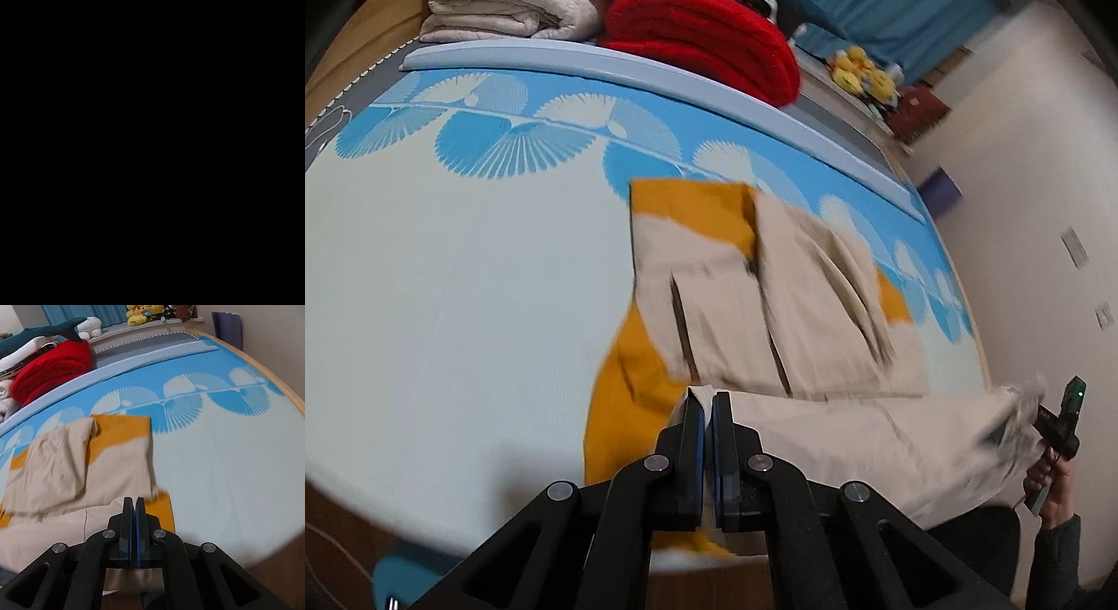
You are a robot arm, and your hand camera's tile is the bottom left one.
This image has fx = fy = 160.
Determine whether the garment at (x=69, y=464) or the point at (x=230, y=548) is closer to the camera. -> point at (x=230, y=548)
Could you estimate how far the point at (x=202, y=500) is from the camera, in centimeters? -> 33.2
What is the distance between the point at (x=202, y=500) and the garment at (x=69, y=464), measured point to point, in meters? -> 0.370
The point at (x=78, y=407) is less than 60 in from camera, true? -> Yes.
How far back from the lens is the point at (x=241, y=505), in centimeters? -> 31.0
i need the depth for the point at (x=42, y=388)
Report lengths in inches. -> 29.1
